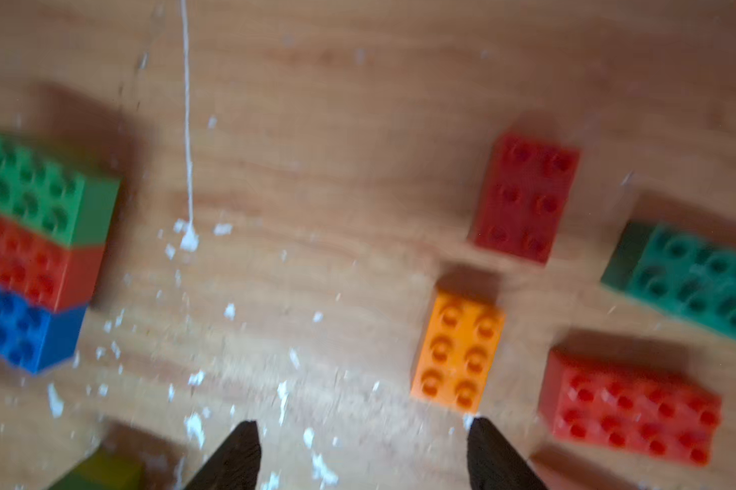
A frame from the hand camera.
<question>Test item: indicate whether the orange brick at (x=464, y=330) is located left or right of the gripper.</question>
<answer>right</answer>
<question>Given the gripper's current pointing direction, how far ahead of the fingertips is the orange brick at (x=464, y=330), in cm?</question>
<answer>6.1 centimeters</answer>
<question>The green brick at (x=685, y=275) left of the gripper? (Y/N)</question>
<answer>N</answer>
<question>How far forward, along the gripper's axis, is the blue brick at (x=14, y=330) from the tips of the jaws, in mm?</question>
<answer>65 millimeters</answer>
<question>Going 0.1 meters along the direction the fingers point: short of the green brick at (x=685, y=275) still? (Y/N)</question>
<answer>N</answer>
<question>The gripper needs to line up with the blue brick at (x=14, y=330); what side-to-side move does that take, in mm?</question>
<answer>170 millimeters left</answer>
